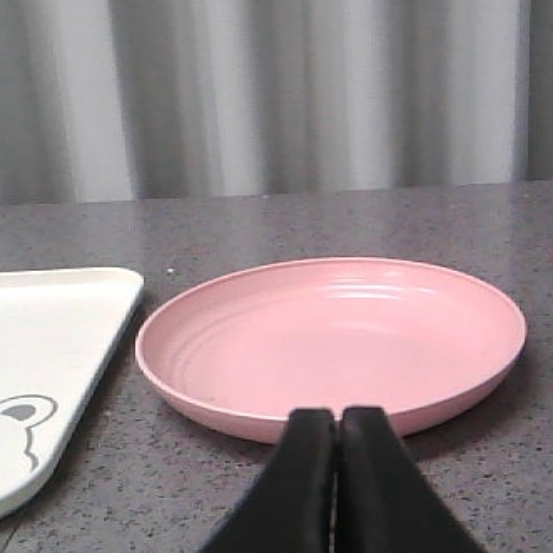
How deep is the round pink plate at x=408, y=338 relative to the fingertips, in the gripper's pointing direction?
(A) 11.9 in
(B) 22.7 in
(A) 11.9 in
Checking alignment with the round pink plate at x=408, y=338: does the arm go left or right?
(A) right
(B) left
(A) right
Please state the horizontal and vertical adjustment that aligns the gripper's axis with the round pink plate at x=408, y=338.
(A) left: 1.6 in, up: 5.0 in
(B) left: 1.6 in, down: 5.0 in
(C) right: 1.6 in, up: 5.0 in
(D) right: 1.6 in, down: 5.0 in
(D) right: 1.6 in, down: 5.0 in
